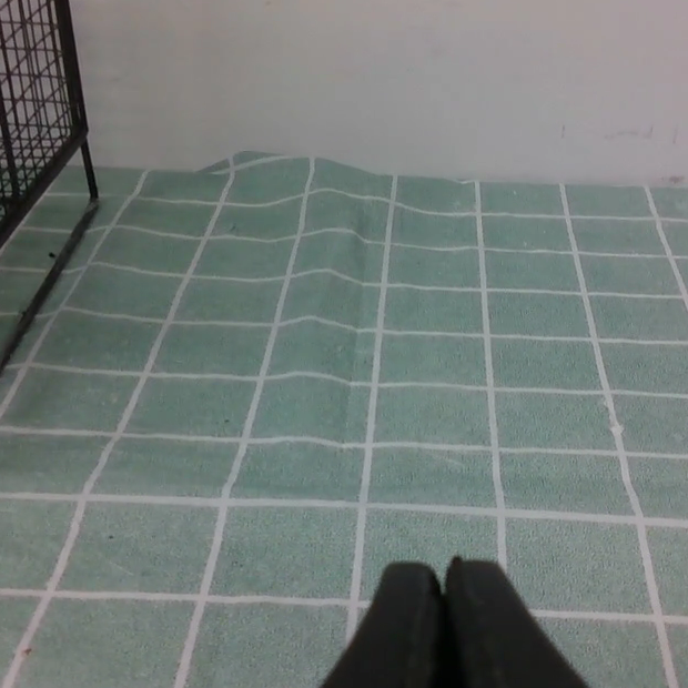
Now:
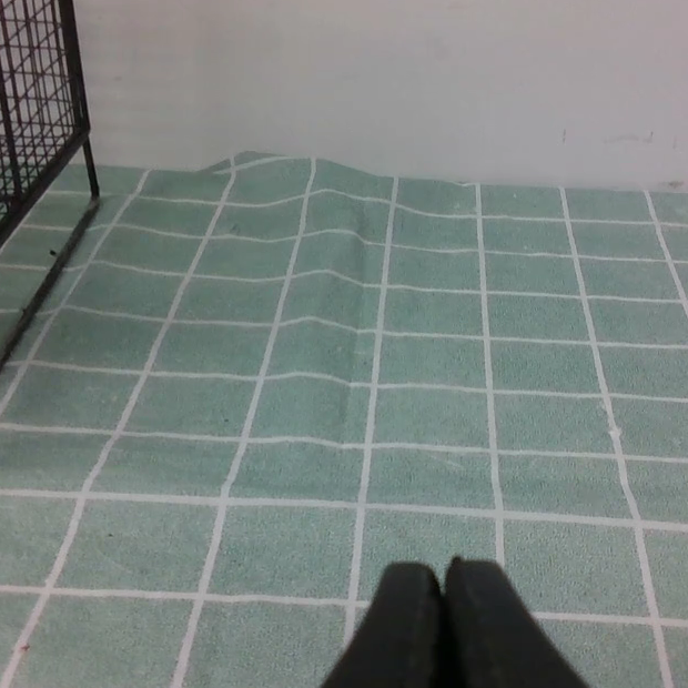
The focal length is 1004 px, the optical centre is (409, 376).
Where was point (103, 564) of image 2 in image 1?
[105, 566]
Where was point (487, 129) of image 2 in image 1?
[486, 126]
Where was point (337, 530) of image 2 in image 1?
[339, 530]
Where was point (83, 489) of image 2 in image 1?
[84, 492]
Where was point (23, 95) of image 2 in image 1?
[20, 97]
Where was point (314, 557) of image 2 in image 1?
[316, 557]
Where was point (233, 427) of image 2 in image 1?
[233, 428]
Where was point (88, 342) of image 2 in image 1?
[87, 344]
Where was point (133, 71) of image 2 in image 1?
[131, 72]
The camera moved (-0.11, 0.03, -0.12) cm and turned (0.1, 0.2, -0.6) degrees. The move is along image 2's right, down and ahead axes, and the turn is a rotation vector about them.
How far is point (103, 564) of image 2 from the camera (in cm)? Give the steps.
Match in image 1: (105, 566)
Lens distortion: small
Corrected for the turn = (105, 566) rotated by (-0.1, -0.2, 0.6) degrees = (99, 565)
Parallax in x = 99 − 103 = -4 px, too small to triangulate
Depth ≈ 34.1 cm
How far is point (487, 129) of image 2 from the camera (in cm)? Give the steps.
Match in image 1: (486, 126)
Lens distortion: small
Corrected for the turn = (486, 126) rotated by (-0.1, -0.2, 0.6) degrees = (485, 129)
Parallax in x = 485 − 487 = -2 px, too small to triangulate
Depth ≈ 58.1 cm
